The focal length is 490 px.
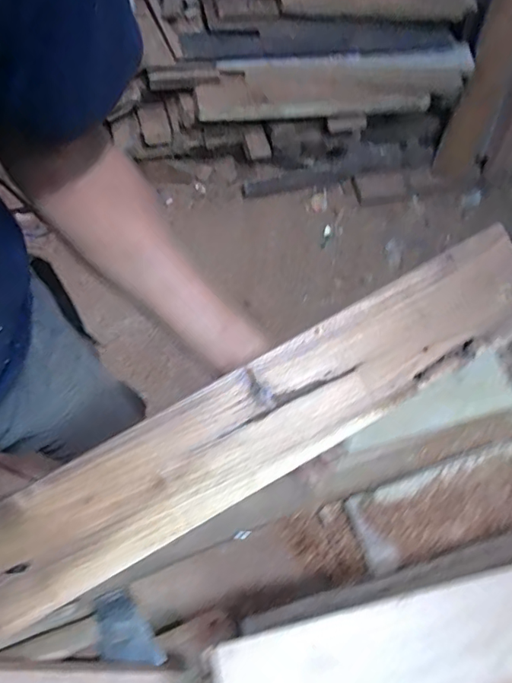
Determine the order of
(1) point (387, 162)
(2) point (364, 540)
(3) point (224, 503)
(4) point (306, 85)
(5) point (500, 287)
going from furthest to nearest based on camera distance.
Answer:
(1) point (387, 162), (4) point (306, 85), (2) point (364, 540), (5) point (500, 287), (3) point (224, 503)

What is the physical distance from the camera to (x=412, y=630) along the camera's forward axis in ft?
1.279

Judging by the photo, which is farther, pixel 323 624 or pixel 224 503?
pixel 224 503

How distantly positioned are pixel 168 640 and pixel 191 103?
4.456ft

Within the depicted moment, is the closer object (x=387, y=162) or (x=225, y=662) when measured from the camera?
(x=225, y=662)

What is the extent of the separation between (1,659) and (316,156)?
1591 millimetres

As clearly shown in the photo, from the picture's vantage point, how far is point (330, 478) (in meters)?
0.738

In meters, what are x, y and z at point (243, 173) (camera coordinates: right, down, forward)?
(-0.045, -0.546, 1.660)

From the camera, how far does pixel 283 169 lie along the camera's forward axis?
170.0 centimetres

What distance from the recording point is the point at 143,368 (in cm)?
146.1

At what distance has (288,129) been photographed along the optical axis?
5.314 feet

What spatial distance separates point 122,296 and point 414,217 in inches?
41.57

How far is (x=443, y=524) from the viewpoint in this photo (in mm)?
682

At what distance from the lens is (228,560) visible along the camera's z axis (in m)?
0.695

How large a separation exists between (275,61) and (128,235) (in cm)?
118.1

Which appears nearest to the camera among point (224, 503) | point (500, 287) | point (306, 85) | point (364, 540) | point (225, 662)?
point (225, 662)

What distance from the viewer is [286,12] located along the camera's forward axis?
138.6 cm

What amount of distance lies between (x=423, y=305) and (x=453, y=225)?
1.455 metres

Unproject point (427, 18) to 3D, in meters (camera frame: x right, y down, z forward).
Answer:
(0.475, -0.896, 1.467)

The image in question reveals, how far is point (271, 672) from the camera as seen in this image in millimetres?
359

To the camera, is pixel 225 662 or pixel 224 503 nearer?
pixel 225 662

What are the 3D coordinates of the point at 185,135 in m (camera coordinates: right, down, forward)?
(-0.215, -0.614, 1.522)

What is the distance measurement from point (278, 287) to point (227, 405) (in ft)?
4.130
